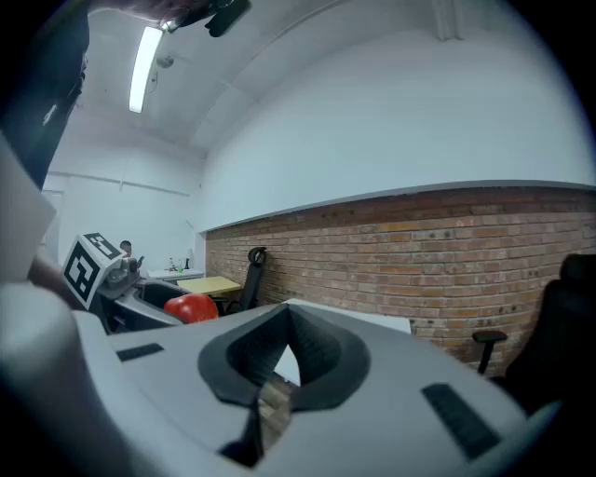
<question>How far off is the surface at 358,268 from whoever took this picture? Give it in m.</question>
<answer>About 0.776 m</answer>
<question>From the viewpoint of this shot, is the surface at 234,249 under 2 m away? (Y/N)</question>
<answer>Y</answer>
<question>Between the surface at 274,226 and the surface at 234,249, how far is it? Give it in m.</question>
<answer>About 0.700 m</answer>
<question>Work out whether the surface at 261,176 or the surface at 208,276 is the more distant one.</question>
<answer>The surface at 208,276</answer>
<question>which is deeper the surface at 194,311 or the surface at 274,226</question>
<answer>The surface at 274,226</answer>
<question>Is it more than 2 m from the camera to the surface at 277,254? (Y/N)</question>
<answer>N</answer>
